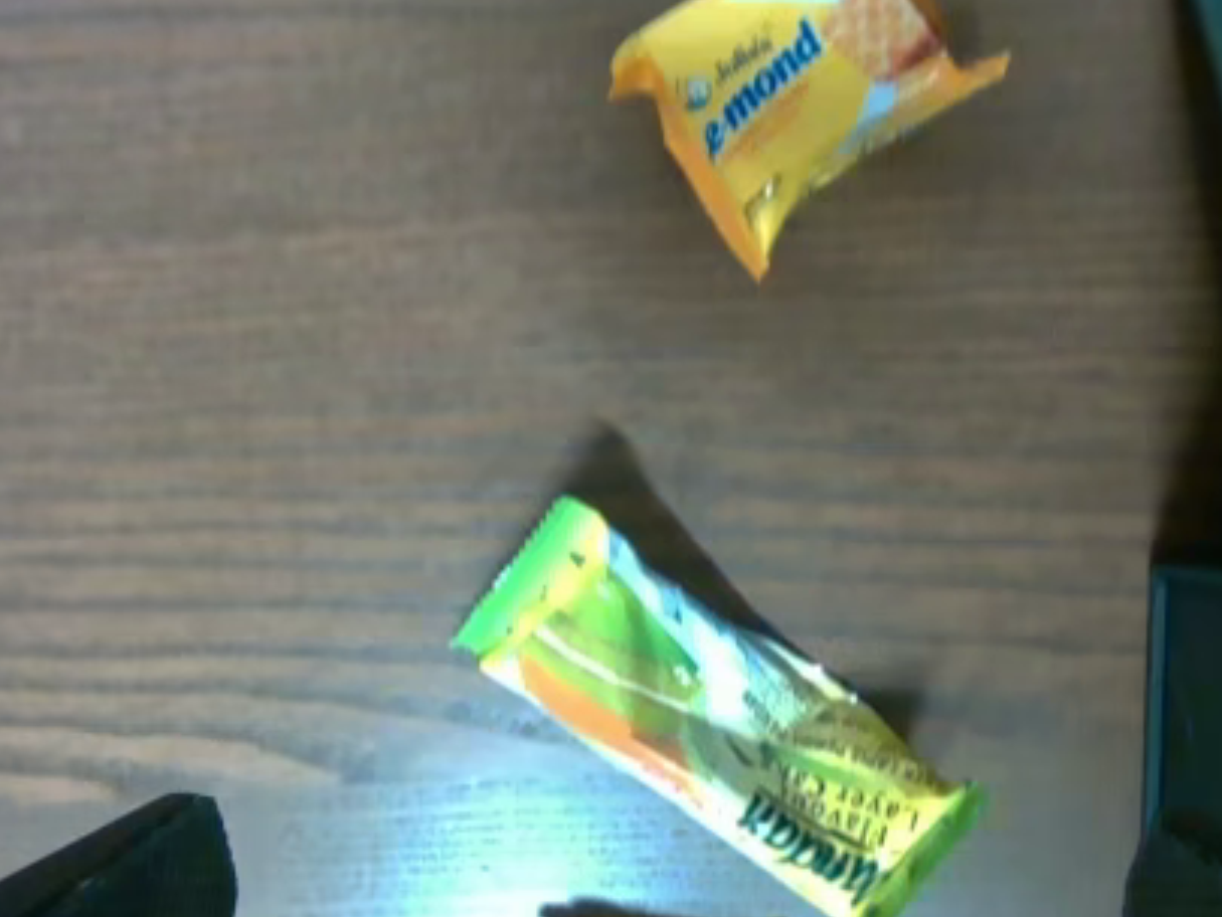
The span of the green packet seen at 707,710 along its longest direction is 12 centimetres.
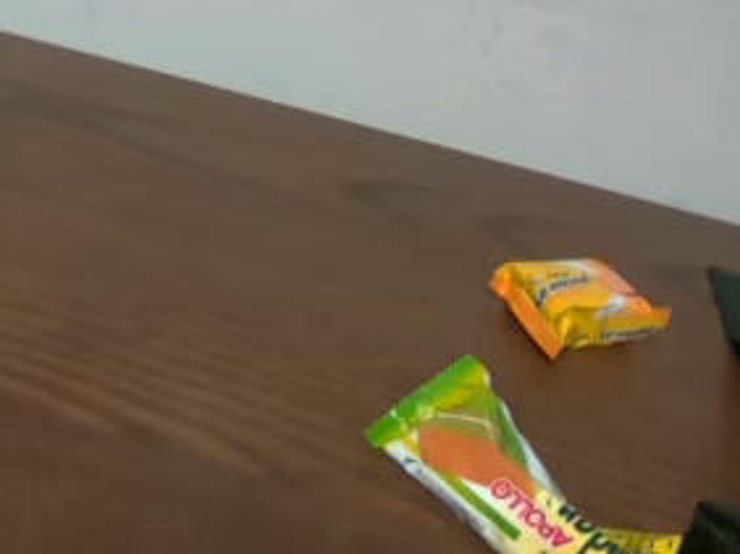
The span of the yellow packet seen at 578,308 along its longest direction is 7 centimetres.
